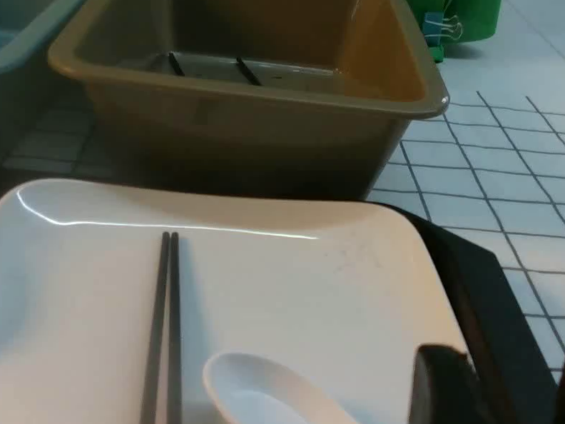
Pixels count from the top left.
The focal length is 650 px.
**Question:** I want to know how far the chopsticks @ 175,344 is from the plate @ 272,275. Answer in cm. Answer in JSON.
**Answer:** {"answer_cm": 7.3}

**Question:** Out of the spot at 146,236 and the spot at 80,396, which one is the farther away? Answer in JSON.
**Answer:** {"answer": "spot at 146,236"}

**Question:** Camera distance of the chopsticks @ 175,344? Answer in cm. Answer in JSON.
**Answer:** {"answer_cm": 30.7}

